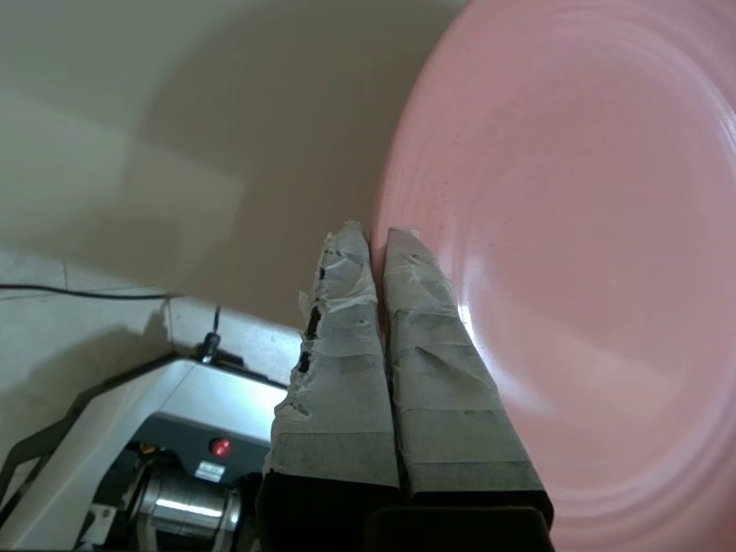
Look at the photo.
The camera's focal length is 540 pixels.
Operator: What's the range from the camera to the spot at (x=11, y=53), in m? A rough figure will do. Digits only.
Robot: 0.16
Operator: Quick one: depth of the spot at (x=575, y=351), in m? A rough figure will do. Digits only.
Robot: 0.19
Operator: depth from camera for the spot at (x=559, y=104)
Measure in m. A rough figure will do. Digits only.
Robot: 0.18
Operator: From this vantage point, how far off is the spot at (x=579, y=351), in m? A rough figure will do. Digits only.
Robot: 0.19
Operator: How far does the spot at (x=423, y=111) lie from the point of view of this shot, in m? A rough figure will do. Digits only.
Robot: 0.15
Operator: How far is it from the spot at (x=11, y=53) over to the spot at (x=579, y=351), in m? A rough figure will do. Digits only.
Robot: 0.21
